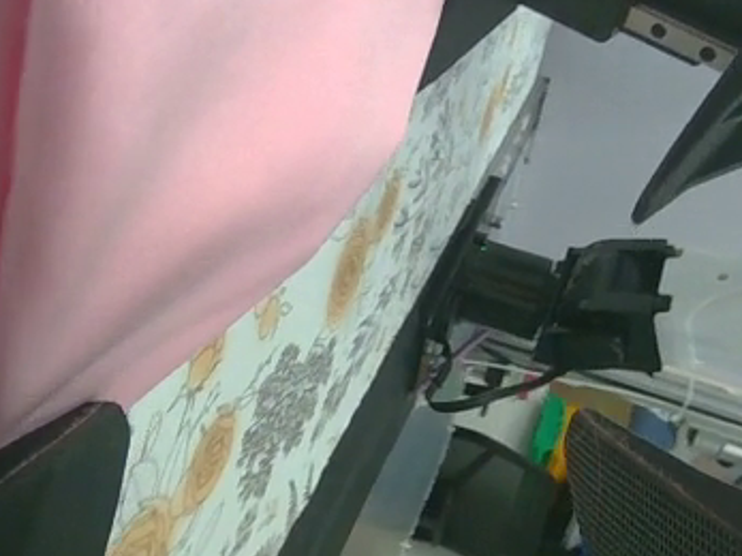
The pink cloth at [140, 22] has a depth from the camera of 9.8 cm.
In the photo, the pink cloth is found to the left of the gripper.
